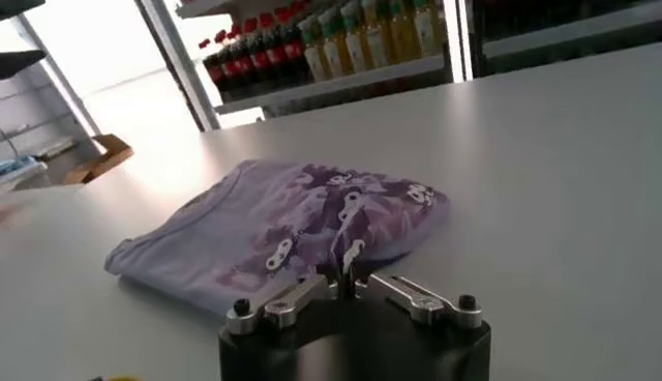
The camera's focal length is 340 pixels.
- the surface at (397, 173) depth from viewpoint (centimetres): 35.9
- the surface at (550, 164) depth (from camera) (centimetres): 29.3
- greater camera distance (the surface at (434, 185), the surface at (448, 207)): surface at (434, 185)
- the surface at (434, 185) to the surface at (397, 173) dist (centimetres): 5.0
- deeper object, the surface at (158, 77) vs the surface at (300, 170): surface at (158, 77)
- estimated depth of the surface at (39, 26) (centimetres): 237.8
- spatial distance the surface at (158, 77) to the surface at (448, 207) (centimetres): 246.0
